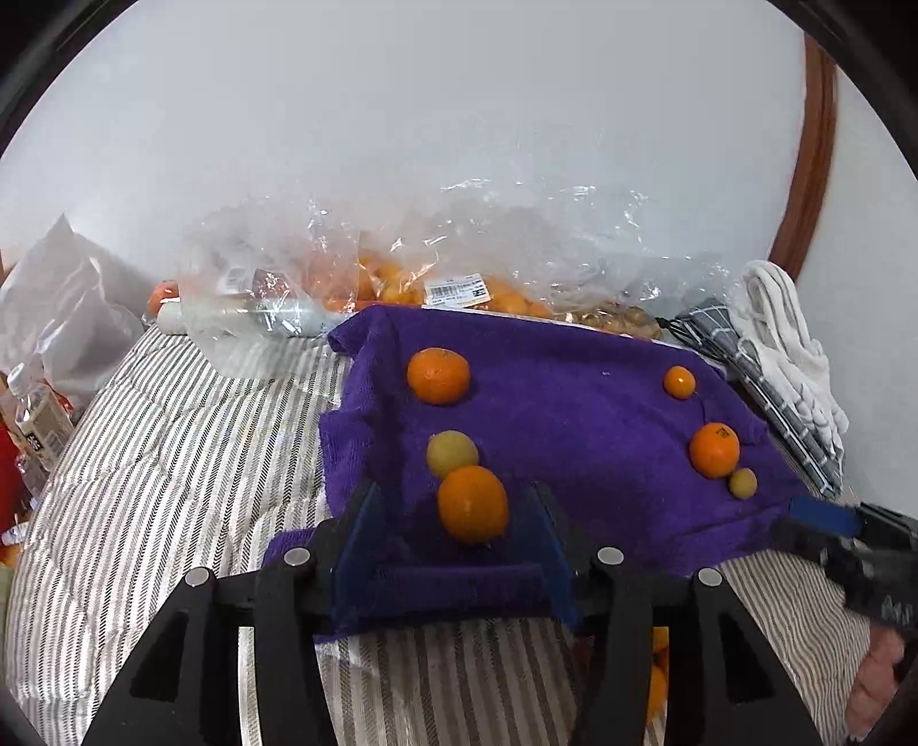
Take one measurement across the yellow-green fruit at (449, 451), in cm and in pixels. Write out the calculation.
Real size ≈ 2.5 cm
Opposite edges: (426, 462), (473, 442)
Size in the image = √((473 - 426)² + (462 - 442)²) = 51 px
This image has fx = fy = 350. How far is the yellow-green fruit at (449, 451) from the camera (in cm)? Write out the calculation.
Distance = focal length × real size / size in the image = 350 × 2.5 / 51 = 17.2 cm
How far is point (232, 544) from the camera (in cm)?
13.5
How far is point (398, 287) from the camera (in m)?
0.308
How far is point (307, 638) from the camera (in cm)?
5.3
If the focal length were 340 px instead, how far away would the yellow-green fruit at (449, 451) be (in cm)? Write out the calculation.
Distance = focal length × real size / size in the image = 340 × 2.5 / 51 = 16.7 cm
